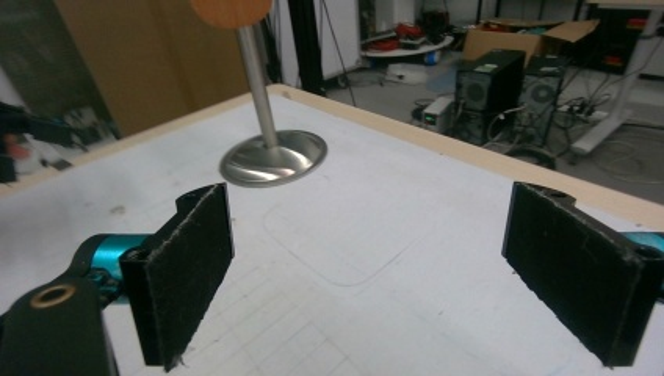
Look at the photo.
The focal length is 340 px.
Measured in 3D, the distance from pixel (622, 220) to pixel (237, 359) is 0.34 meters.
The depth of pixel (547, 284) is 0.08 meters.
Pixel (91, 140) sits 1.97 meters from the camera.
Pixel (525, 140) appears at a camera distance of 1.60 meters.
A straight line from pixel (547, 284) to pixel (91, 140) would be 2.41 meters long.
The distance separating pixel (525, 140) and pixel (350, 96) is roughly 1.20 meters.
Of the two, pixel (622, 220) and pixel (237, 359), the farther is pixel (622, 220).
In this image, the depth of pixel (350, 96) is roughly 2.41 meters.
